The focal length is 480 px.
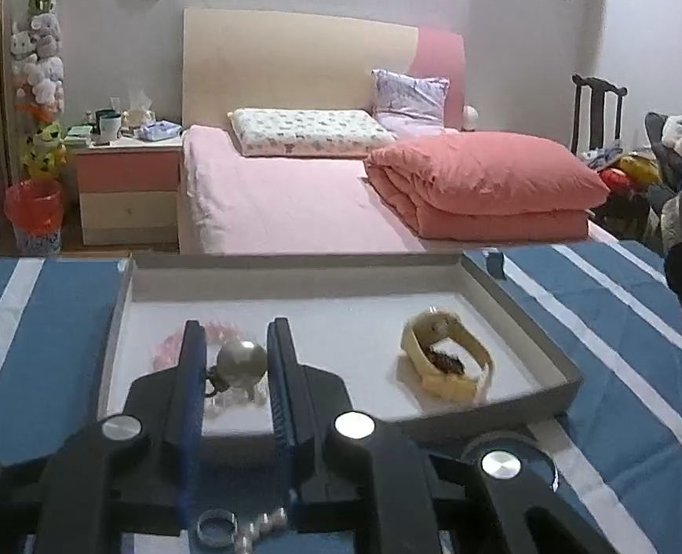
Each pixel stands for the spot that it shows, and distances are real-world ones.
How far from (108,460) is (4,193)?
232.6 cm

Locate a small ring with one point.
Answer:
[215, 529]

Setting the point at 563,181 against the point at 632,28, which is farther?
the point at 632,28

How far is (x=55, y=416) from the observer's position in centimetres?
25.7

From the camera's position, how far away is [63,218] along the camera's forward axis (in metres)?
1.868

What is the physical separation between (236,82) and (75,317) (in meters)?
1.921

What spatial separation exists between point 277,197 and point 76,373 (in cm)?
121.9

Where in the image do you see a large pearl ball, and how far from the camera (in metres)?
[240, 361], 0.118 metres

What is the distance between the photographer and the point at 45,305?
35.3 centimetres

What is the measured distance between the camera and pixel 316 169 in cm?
173.5

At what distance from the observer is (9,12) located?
1.482 m

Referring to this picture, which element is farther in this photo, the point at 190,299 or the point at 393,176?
the point at 393,176

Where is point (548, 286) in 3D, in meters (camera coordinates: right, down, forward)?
(0.239, 0.017, 0.518)

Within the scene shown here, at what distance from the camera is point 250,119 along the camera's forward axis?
1.917 meters

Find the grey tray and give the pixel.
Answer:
[544,342]

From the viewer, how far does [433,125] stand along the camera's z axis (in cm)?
226.8

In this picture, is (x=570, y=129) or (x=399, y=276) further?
(x=570, y=129)

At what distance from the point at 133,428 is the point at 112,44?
2.238 meters

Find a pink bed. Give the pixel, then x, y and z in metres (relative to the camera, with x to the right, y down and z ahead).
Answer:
(317, 193), at (-0.074, -0.269, 1.545)

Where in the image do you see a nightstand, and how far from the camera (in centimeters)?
(128,193), 182.7 centimeters

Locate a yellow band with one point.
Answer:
(444, 367)

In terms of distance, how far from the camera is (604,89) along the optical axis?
7.557ft

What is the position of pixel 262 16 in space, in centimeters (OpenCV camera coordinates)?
(-31.7, -117.5, 193.5)
